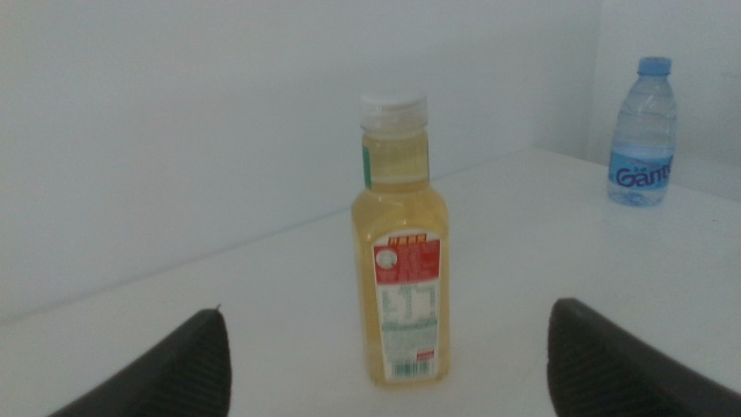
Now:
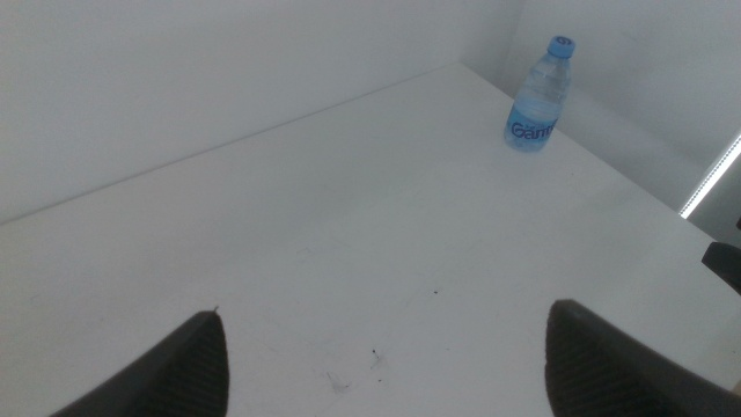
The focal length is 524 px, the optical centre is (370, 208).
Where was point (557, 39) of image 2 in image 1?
[647, 59]
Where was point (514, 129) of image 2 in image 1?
[620, 178]
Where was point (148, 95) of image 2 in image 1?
[178, 163]
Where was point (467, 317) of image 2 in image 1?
hidden
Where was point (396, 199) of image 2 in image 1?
[482, 265]
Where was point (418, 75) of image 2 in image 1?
[488, 160]
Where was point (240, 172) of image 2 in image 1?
[285, 257]
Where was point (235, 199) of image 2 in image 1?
[278, 282]
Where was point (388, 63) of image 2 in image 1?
[451, 143]
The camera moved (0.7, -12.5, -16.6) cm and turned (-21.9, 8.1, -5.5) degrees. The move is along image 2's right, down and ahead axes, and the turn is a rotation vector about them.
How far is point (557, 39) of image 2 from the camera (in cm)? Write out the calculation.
Same point in image 1: (647, 59)
Lens distortion: small
With the camera's turn undone = (647, 59) rotated by (21.9, -8.1, 5.5) degrees = (625, -146)
Shift in y = -146 - 39 = -185 px
Pixels from centre = -146 - 208 = -354 px
Depth = (focal length * move down - pixels from centre * move ahead) / shift = (524 * (-12.5) - (-354) * (-16.6)) / (-185) = (-6550 - 5876.4) / (-185) = -12426.4 / (-185) = 67.2 cm
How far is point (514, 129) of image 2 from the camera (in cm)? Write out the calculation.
Same point in image 1: (620, 178)
Lens distortion: small
With the camera's turn undone = (620, 178) rotated by (21.9, -8.1, 5.5) degrees = (563, -7)
Shift in y = -7 - 129 = -136 px
Pixels from centre = -7 - 208 = -215 px
Depth = (focal length * move down - pixels from centre * move ahead) / shift = (524 * (-12.5) - (-215) * (-16.6)) / (-136) = (-6550 - 3569) / (-136) = -10119 / (-136) = 74.4 cm
